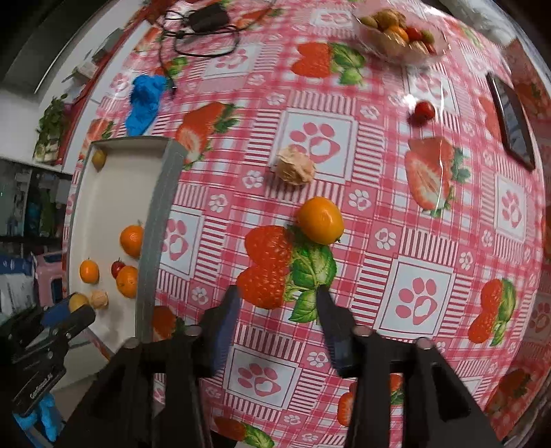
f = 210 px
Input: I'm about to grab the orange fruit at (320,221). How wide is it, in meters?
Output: 0.038
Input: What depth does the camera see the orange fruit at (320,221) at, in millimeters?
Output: 152
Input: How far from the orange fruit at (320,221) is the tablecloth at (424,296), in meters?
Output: 0.121
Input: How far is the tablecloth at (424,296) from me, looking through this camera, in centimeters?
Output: 15.3
